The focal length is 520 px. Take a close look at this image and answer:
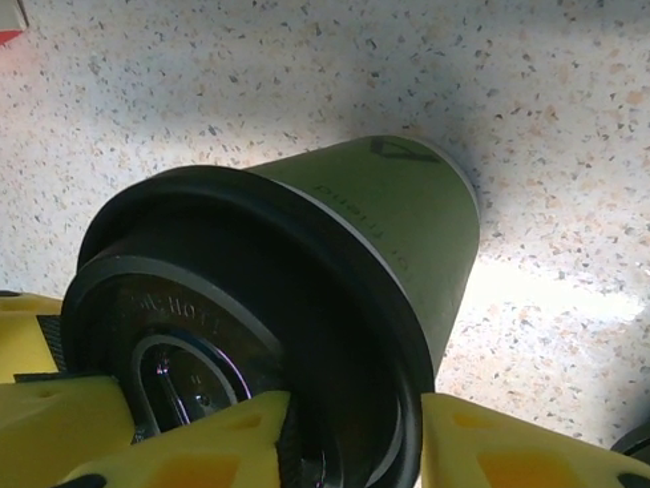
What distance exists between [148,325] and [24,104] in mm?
239

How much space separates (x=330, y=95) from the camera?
197 millimetres

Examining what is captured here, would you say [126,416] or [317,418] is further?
[126,416]

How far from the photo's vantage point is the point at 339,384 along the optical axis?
89 mm

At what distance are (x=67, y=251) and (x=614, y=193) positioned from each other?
0.957ft

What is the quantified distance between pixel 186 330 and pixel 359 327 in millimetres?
33

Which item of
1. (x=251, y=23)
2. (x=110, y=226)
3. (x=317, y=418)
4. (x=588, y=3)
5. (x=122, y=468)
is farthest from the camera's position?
(x=251, y=23)

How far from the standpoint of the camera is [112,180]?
0.274 m

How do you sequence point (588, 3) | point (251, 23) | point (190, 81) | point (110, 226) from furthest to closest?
point (190, 81) > point (251, 23) > point (588, 3) > point (110, 226)

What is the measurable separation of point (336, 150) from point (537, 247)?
0.084 meters

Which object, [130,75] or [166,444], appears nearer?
[166,444]

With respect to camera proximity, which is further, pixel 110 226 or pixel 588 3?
pixel 588 3

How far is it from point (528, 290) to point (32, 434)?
158 mm

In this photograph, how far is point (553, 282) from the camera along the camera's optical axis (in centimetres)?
18.2

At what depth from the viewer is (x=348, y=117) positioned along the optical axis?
19.6 centimetres

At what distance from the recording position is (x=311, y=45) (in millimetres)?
193

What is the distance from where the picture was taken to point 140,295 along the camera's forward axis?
102mm

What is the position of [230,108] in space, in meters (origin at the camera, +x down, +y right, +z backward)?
(-0.058, -0.040, -0.221)

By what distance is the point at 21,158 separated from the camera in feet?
0.996

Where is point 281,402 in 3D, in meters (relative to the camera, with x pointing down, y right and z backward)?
(0.026, -0.007, -0.086)

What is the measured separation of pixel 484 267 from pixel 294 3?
0.397ft

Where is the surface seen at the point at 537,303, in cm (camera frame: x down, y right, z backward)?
(2.2, 7.8, -18.8)

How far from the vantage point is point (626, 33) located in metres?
0.144
